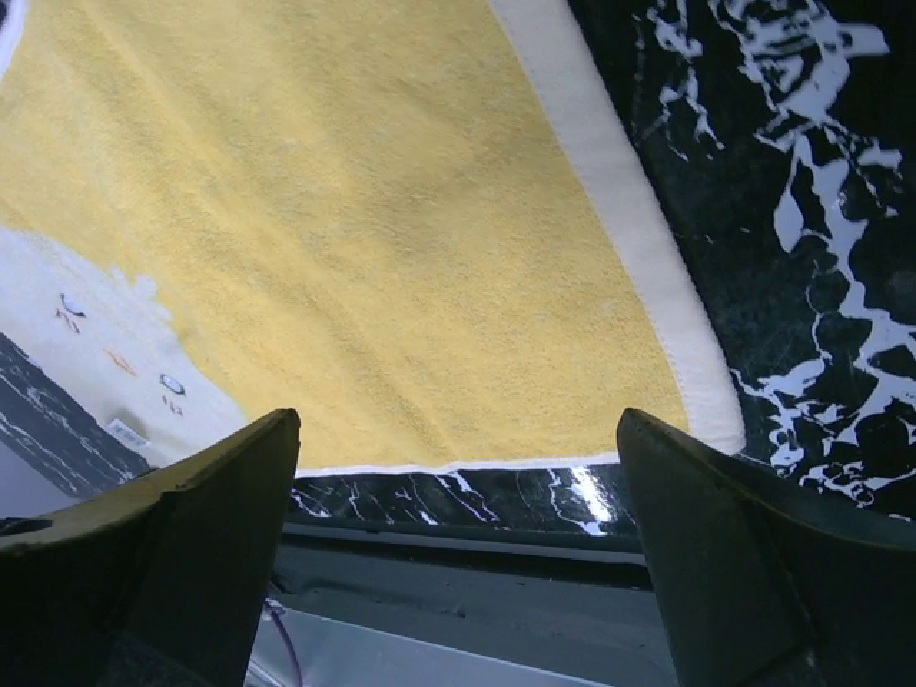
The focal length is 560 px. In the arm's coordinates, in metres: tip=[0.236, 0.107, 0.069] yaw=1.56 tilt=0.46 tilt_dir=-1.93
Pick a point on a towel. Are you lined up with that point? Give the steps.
Towel: pixel (367, 215)
Going straight down, the gripper lands at: (535, 297)
Gap right in the image ≈ -0.063 m
Gap up in the image ≈ 0.018 m
Image right, in the arm's axes = (cos(yaw), sin(yaw)) = (cos(1.56), sin(1.56)) = (0.011, 1.000)
Image up, in the arm's axes = (-sin(yaw), cos(yaw)) = (-1.000, 0.011)
Move = gap right × image right + gap up × image up = -0.063 × (0.011, 1.000) + 0.018 × (-1.000, 0.011) = (-0.019, -0.063) m
Goal = tip + move = (0.236, 0.107) + (-0.019, -0.063) = (0.217, 0.044) m
Length of the move = √((-0.019)² + (-0.063)²) = 0.066 m
Lined up (within 0.02 m)? 0.066 ≥ 0.02, so no
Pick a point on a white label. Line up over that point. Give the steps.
White label: pixel (129, 437)
Going straight down, the gripper lands at: (535, 297)
Gap right in the image ≈ -0.330 m
Gap up in the image ≈ -0.237 m
Image right, in the arm's axes = (cos(yaw), sin(yaw)) = (cos(1.56), sin(1.56)) = (0.011, 1.000)
Image up, in the arm's axes = (-sin(yaw), cos(yaw)) = (-1.000, 0.011)
Move = gap right × image right + gap up × image up = -0.330 × (0.011, 1.000) + (-0.237) × (-1.000, 0.011) = (0.233, -0.333) m
Goal = tip + move = (0.236, 0.107) + (0.233, -0.333) = (0.469, -0.226) m
Length of the move = √(0.233² + (-0.333)²) = 0.406 m
Lined up to begin with (within 0.02 m)? 0.406 ≥ 0.02, so no
